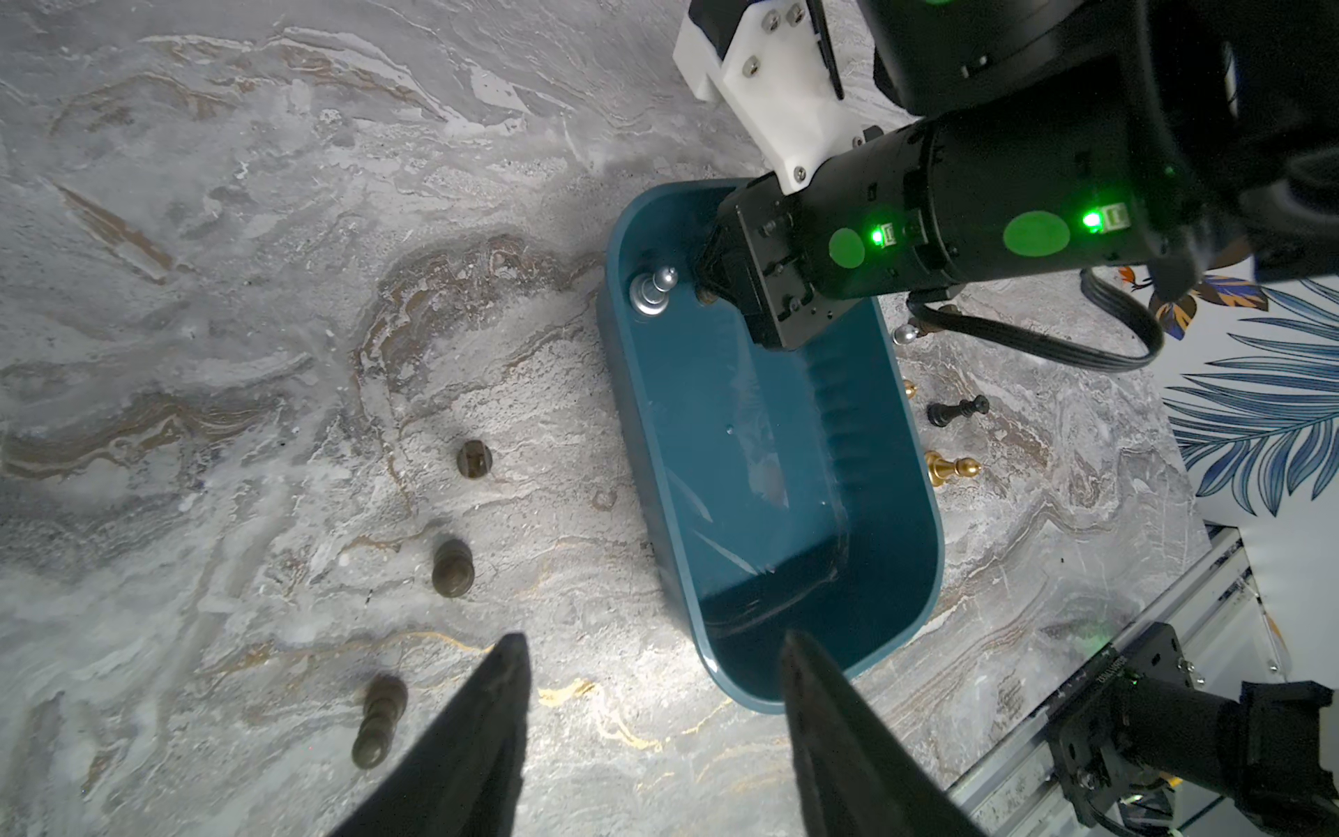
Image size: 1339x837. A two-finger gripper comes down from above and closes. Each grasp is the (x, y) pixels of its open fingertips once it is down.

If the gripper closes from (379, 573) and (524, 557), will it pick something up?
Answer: Yes

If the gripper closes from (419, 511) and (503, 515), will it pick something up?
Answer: No

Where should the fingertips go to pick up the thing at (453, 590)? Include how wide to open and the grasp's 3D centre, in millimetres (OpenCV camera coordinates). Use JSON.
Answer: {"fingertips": [[411, 565], [497, 566]], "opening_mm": 36, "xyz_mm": [-92, 72, 210]}

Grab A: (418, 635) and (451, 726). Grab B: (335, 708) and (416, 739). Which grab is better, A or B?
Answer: B

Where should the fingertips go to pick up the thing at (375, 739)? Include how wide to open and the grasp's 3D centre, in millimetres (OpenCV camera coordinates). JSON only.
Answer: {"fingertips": [[360, 670], [402, 761]], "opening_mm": 40, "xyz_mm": [-115, 124, 194]}

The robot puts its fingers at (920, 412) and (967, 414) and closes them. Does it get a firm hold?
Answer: Yes

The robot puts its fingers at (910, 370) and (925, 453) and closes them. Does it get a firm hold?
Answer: No

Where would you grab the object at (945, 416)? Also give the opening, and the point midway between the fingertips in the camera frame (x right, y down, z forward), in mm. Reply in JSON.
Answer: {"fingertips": [[930, 377], [958, 448]], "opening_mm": 56, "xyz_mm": [218, 12, 359]}

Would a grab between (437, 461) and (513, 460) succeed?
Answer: Yes

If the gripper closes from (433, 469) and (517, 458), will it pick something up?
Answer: Yes

